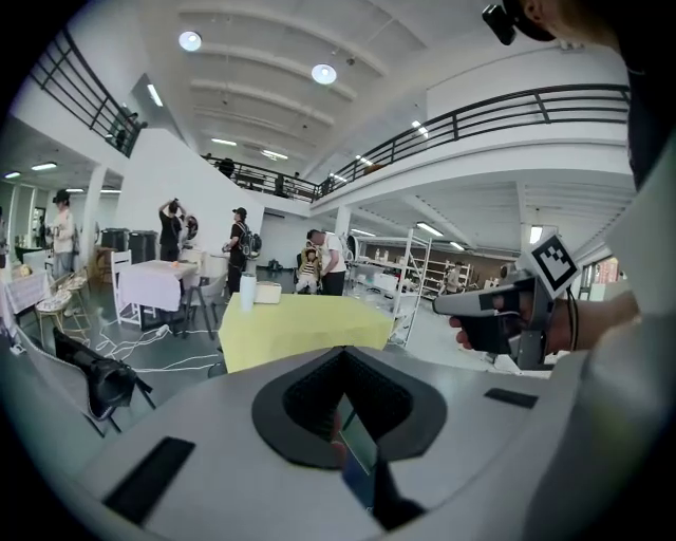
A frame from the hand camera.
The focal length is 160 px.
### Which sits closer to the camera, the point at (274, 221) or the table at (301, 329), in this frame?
table at (301, 329)

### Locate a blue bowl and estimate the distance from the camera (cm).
Can't see any blue bowl.

